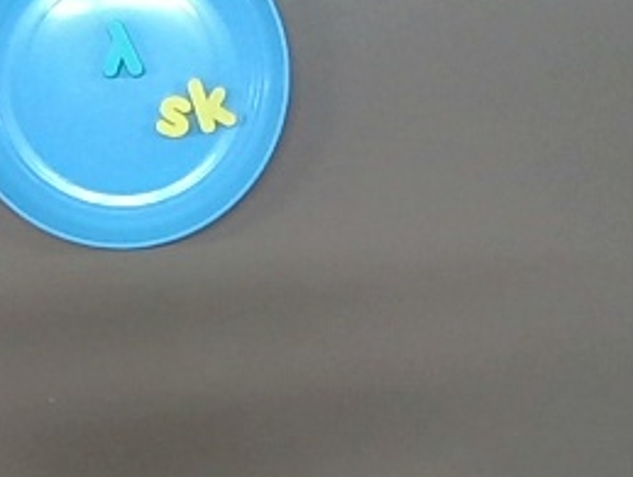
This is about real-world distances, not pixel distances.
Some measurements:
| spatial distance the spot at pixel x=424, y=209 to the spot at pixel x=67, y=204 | 219 millimeters |
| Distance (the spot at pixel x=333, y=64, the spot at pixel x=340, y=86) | 14 millimeters |
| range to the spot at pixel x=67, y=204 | 559 millimeters |
